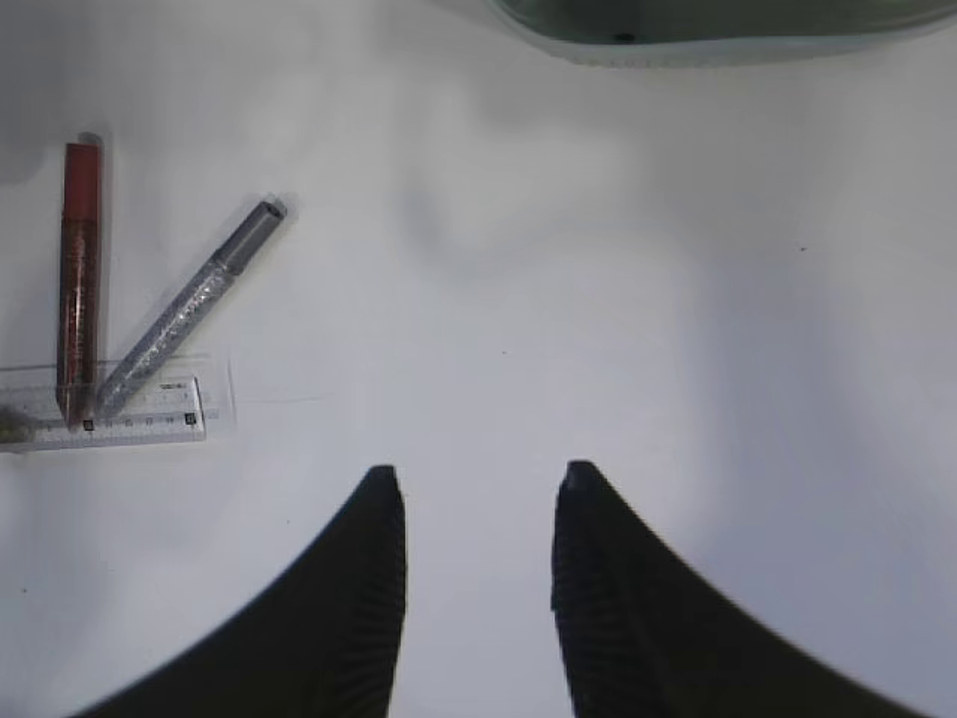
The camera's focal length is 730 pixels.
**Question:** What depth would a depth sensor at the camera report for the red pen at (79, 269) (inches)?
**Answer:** Somewhere near 13 inches.

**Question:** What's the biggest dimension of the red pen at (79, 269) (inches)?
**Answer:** around 5 inches

